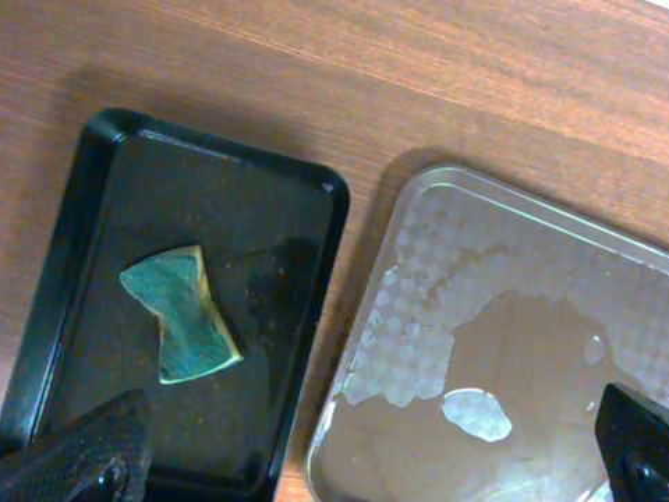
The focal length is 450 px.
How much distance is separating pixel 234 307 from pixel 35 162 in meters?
0.181

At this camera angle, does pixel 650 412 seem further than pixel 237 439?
No

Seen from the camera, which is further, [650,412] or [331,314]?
[331,314]

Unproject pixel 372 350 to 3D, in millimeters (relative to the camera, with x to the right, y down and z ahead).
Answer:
(33, 83, 376)

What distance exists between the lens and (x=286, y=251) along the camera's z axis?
1.207ft

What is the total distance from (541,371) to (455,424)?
3.61 inches

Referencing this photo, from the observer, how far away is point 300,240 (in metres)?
0.369

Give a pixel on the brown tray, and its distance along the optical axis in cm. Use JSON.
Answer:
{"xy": [378, 467], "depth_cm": 37.6}

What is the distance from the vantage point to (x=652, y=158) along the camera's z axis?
40.2cm

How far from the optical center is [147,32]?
0.366 m

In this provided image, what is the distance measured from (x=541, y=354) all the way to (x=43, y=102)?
452mm

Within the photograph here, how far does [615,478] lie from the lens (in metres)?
0.084

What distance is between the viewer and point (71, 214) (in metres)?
0.327

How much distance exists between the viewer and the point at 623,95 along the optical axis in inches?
15.76

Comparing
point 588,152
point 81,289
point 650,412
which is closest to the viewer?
point 650,412

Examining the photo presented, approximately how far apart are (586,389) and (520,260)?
0.447 feet

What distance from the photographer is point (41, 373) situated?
0.343 m

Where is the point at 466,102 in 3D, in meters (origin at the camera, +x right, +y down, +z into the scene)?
(0.116, -0.130, 0.387)
